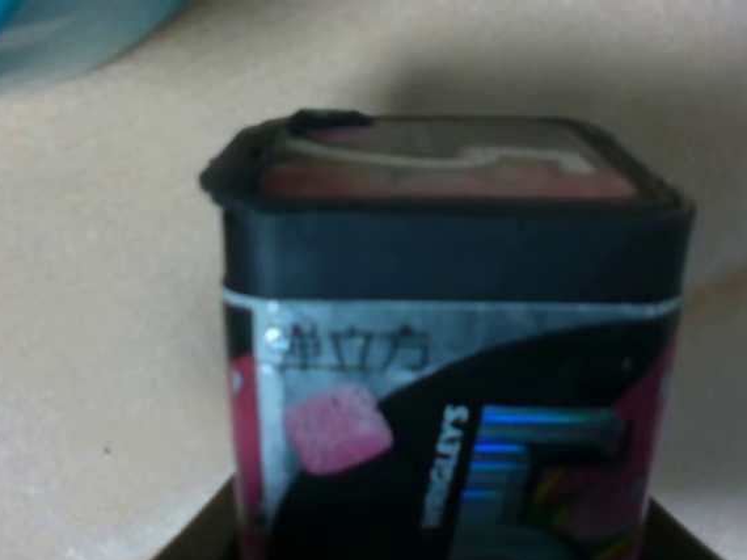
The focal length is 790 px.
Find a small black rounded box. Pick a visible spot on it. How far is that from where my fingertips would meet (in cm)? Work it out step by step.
Where the fingertips would meet: pixel (419, 513), depth ~ 12.4 cm
Small black rounded box: pixel (448, 380), depth ~ 7.0 cm
Forward = object depth - fingertip depth = 7.0 - 12.4 = -5.4 cm
Right of the fingertips ~ 0.1 cm
Down from the fingertips ~ -2.5 cm
Distance = sqrt(forward**2 + right**2 + down**2) = sqrt((-5.4)**2 + 0.1**2 + (-2.5)**2) = 6.0 cm
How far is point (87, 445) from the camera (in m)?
0.156
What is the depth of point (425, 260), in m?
0.066
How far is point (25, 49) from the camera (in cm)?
11.3
